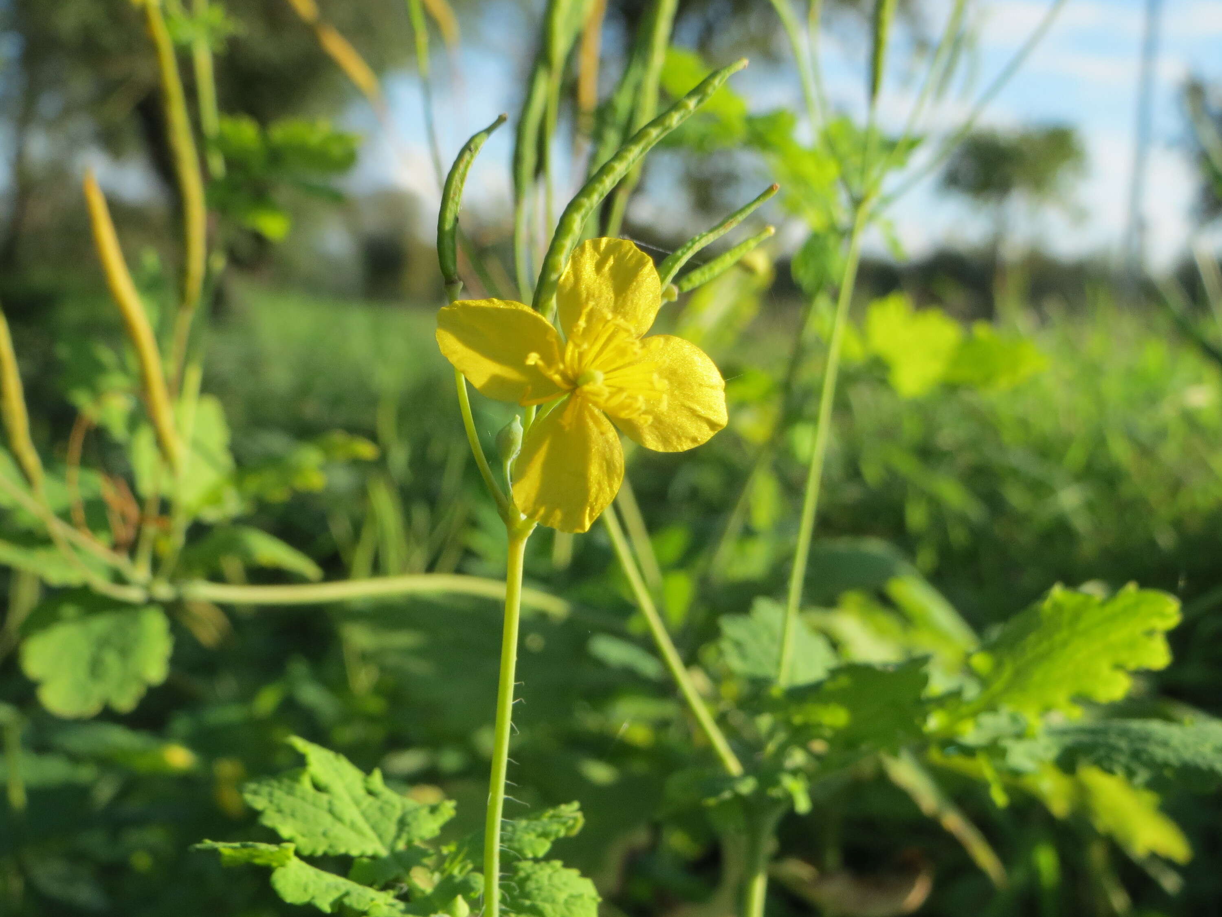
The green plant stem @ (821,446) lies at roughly 148 millimeters from the camera.
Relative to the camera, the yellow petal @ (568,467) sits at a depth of 103 millimeters.
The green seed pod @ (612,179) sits 101 millimeters from the camera.
